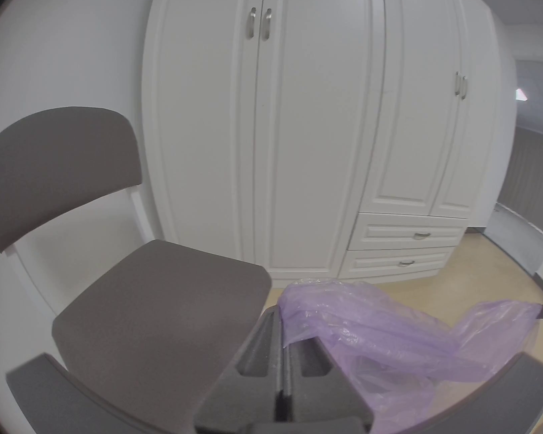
point (427, 219) distance from lens: 25in.
depth to point (380, 151): 20in.
point (358, 115) z distance from camera: 18in.
depth at point (190, 350): 8in.
point (350, 72) range from camera: 16in.
range point (190, 350) to point (350, 72): 30in.
camera range to point (395, 111): 18in.
3D dist point (358, 115) to point (380, 151): 6in.
